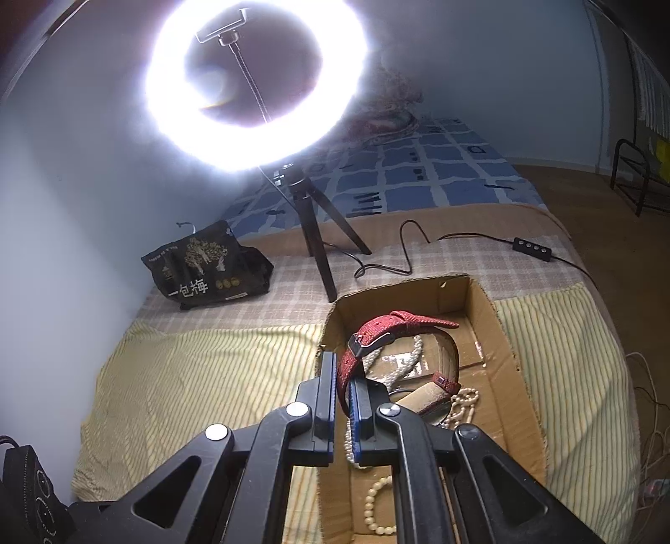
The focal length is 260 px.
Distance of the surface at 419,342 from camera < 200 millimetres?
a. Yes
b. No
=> b
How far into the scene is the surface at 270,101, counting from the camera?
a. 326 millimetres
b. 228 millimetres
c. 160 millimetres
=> b
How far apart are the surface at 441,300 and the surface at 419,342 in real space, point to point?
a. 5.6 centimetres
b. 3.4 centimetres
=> a
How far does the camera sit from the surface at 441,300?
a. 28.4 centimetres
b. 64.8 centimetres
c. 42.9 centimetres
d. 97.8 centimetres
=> a
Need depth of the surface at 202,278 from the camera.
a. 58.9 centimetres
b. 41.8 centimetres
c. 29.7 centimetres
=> b
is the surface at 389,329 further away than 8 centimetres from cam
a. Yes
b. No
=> a
